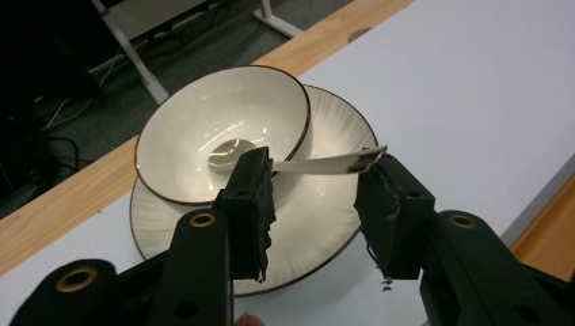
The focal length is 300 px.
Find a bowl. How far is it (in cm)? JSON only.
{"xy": [246, 102], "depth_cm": 22.4}
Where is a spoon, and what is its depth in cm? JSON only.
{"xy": [231, 150], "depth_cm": 22.4}
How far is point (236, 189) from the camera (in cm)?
8.2
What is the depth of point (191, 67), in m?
1.583
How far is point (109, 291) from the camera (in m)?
0.056
